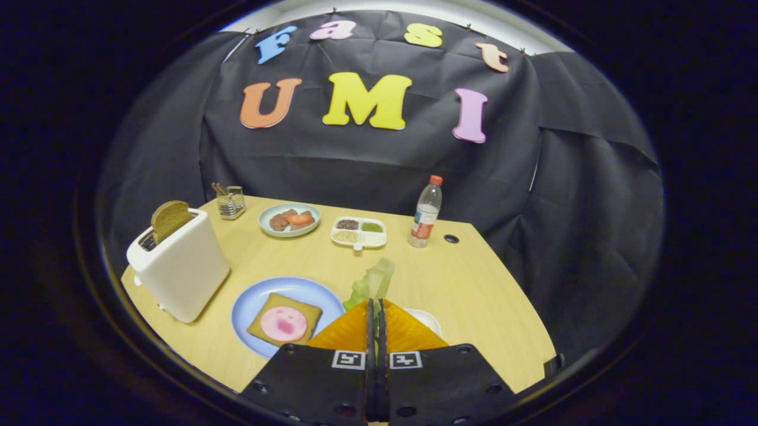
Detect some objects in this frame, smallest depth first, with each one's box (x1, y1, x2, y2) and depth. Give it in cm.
1. pink ham slice: [261, 306, 307, 342]; 21.8 cm
2. blue plate: [231, 277, 345, 359]; 23.5 cm
3. white plate: [404, 309, 442, 338]; 30.0 cm
4. wire utensil holder: [216, 186, 246, 220]; 48.8 cm
5. plastic bottle: [408, 175, 442, 247]; 49.6 cm
6. white divided tray: [331, 217, 387, 250]; 53.8 cm
7. white plate: [259, 203, 320, 238]; 55.3 cm
8. colorful foam letter: [240, 78, 302, 128]; 60.6 cm
9. colorful foam letter: [322, 72, 412, 130]; 64.7 cm
10. colorful foam letter: [452, 88, 488, 143]; 69.6 cm

